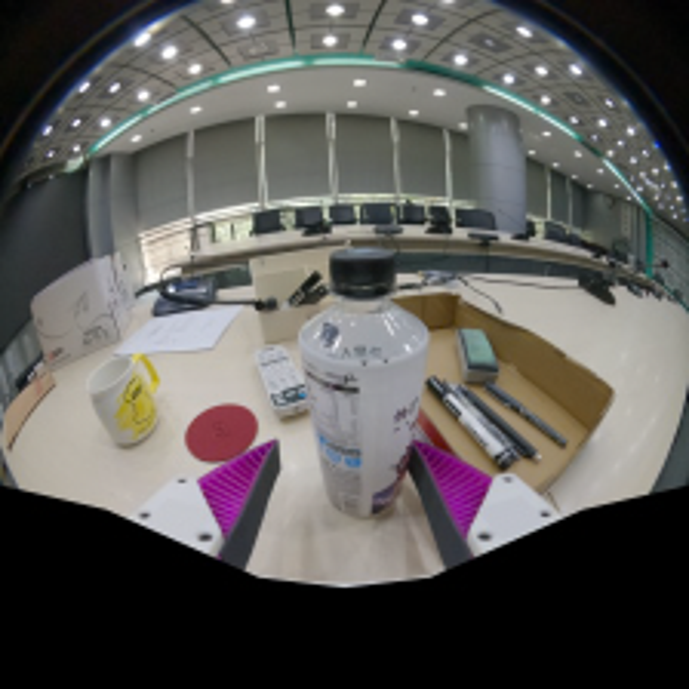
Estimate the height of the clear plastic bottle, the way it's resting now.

about 19.2 cm

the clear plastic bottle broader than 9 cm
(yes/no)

no

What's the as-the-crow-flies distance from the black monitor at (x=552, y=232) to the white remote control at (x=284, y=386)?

about 449.1 cm

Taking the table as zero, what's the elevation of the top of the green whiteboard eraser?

about 3.7 cm

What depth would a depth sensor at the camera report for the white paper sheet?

about 50.9 cm

